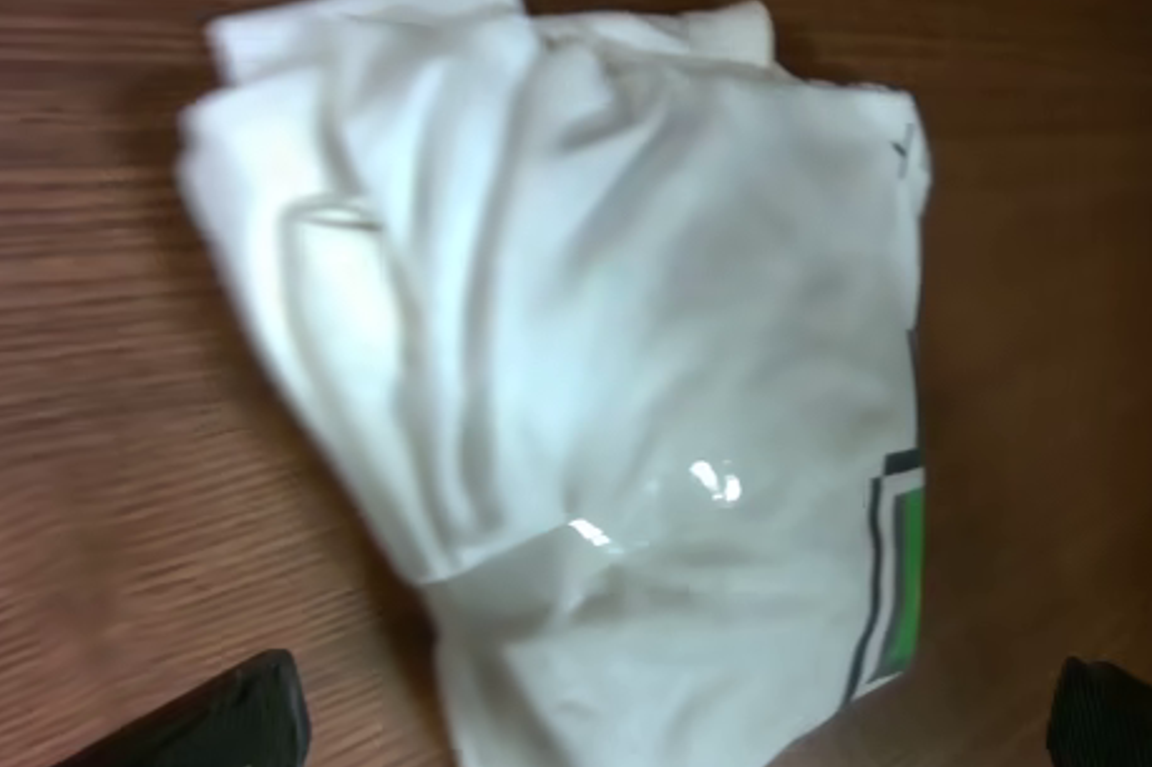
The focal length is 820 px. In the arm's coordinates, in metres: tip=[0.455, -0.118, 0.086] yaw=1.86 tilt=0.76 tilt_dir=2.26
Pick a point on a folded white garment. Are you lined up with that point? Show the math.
Folded white garment: pixel (630, 373)
Where the gripper would land if lowered straight down: (451, 546)
Gap right in the image ~ 0.035 m
Gap up in the image ~ 0.028 m
Image right, in the arm's axes = (cos(yaw), sin(yaw)) = (cos(1.86), sin(1.86)) = (-0.285, 0.958)
Image up, in the arm's axes = (-sin(yaw), cos(yaw)) = (-0.958, -0.285)
Move = gap right * image right + gap up * image up = 0.035 * (-0.285, 0.958) + 0.028 * (-0.958, -0.285) = (-0.037, 0.026) m
New position = tip + move = (0.455, -0.118) + (-0.037, 0.026) = (0.418, -0.092) m
Length of the move = sqrt((-0.037)**2 + 0.026**2) = 0.045 m
Lined up (within 0.02 m)? 0.045 >= 0.02, so no
